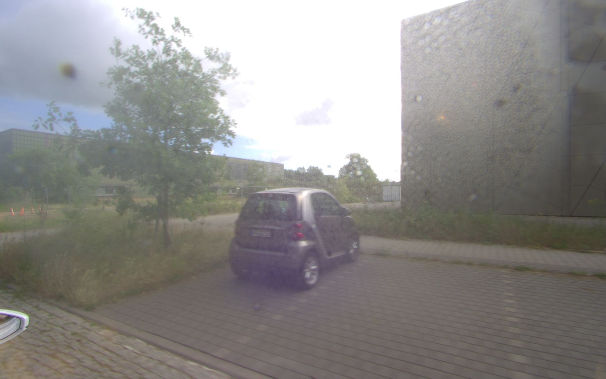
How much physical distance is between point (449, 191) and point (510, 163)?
9.11 feet

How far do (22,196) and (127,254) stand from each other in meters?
36.6

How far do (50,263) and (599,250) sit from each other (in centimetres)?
1145

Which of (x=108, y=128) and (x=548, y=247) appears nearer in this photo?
(x=108, y=128)

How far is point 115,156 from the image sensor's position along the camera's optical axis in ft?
20.6

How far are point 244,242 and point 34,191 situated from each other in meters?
41.6

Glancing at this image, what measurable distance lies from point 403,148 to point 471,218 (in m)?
8.22

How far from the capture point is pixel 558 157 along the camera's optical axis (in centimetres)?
1322

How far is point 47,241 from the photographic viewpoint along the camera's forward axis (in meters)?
7.49

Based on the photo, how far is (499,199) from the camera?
14.3 m

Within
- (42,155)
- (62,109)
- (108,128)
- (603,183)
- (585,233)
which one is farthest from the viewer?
(42,155)

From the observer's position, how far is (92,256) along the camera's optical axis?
6542mm

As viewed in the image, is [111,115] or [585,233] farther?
[585,233]

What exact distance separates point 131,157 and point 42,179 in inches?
1467

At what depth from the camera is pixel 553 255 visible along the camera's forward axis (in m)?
6.67

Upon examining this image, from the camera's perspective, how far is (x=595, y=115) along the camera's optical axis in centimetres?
1262

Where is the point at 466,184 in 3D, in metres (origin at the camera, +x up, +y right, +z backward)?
(0.49, 7.90, -15.02)

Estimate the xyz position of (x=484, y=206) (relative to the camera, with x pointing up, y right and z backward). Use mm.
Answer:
(-491, 8532, -14651)

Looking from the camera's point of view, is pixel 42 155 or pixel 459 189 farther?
pixel 42 155

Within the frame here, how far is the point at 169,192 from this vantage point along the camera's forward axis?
7452 millimetres

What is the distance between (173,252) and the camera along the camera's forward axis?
6549mm

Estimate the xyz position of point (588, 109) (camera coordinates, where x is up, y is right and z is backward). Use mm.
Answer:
(3380, 11700, -12714)

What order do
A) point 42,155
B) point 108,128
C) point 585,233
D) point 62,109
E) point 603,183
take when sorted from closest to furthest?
point 62,109, point 108,128, point 585,233, point 603,183, point 42,155
